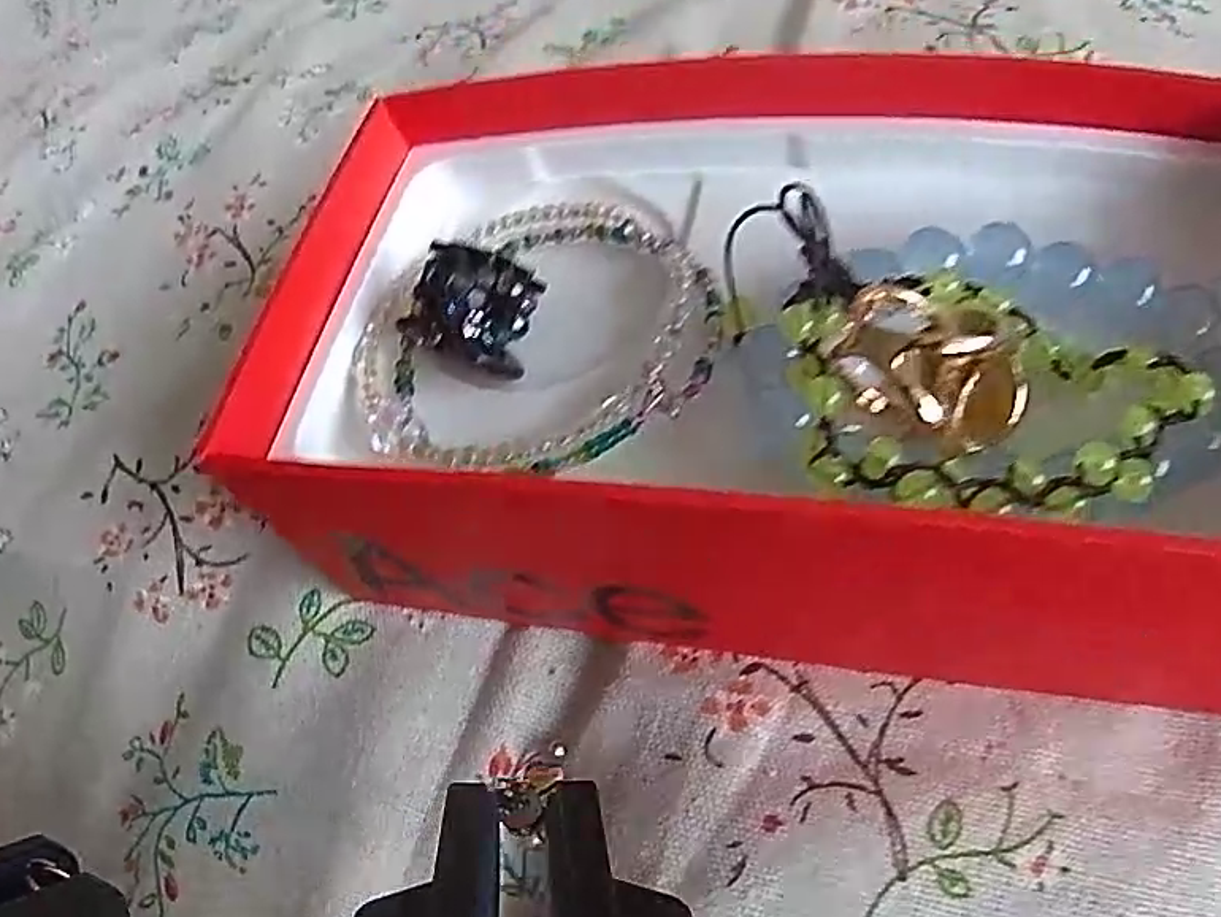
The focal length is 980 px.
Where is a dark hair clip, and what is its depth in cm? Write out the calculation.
Pixel: (471, 306)
Edge pixels: (449, 361), (504, 252)
Size in pixels = sqrt((504 - 449)^2 + (361 - 252)^2) = 122 px
Real size: about 2.2 cm
Depth = focal length * real size / size in pixels = 980 * 2.2 / 122 = 17.7 cm
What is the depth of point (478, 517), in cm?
14.5
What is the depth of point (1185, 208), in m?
0.13
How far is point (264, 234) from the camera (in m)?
0.27
